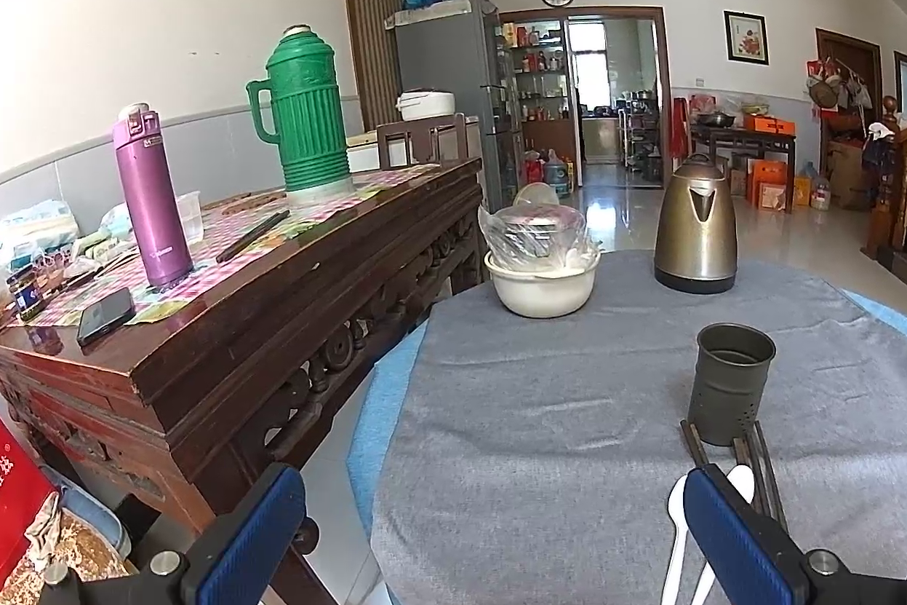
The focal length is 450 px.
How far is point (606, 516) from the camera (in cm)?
35.2
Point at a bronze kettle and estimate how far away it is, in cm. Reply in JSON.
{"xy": [695, 258], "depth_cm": 68.6}
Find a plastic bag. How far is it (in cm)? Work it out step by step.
Position in the image: (529, 238)
Endpoints: (485, 237), (590, 239)
Size in pixels = √((590 − 485)² + (239 − 237)²) = 105 px
Physical size ≈ 15.8 cm
Distance from the camera = focal length × physical size ÷ size in pixels = 450 × 15.8 ÷ 105 = 67.7 cm
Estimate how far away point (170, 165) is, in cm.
112.1
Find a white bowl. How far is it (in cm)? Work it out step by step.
Position in the image: (537, 297)
Endpoints: (493, 284), (592, 288)
Size in pixels = √((592 − 493)² + (288 − 284)²) = 99 px
Physical size ≈ 15.3 cm
Distance from the camera = focal length × physical size ÷ size in pixels = 450 × 15.3 ÷ 99 = 69.5 cm
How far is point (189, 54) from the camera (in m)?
1.080
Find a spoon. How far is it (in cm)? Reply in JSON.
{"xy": [679, 544], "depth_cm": 31.3}
